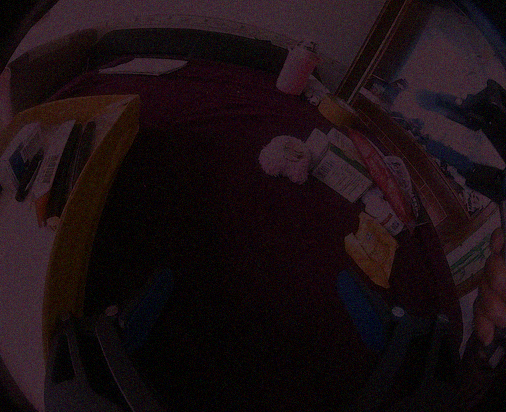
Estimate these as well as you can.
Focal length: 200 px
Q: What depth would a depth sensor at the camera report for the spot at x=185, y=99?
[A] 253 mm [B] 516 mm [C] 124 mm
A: A
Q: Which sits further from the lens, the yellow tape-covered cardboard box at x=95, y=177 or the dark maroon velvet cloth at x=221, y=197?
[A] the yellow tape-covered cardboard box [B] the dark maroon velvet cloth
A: B
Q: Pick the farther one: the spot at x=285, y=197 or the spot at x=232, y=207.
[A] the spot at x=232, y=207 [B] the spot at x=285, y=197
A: B
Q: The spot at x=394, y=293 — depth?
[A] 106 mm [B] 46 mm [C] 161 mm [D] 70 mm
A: C
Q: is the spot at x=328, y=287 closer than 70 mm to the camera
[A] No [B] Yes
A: A
